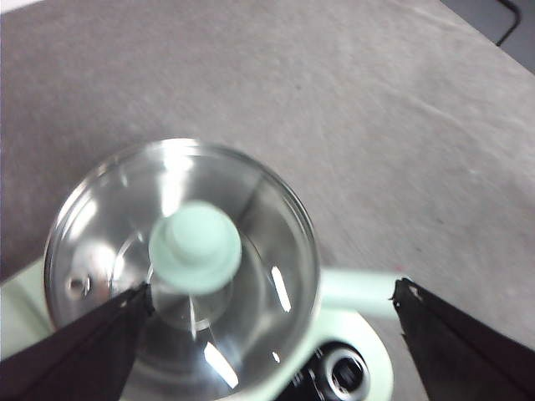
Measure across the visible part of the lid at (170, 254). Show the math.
Real size ≈ 15.8 cm
Opposite edges: (92, 173), (279, 367)
Apparent size = √((279 - 92)² + (367 - 173)²) = 269 px
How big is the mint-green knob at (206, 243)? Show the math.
Real size ≈ 4.7 cm
Opposite edges: (157, 274), (234, 226)
Apparent size = √((234 - 157)² + (274 - 226)²) = 91 px
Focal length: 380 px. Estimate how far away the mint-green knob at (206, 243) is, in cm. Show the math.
Depth = focal length × real size / apparent size = 380 × 4.7 / 91 = 19.6 cm
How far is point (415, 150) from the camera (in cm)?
50.1
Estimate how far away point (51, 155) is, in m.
0.39
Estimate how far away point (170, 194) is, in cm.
25.2
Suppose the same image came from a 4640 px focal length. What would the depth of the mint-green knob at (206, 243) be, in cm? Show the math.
Depth = focal length × real size / apparent size = 4640 × 4.7 / 91 = 239.6 cm
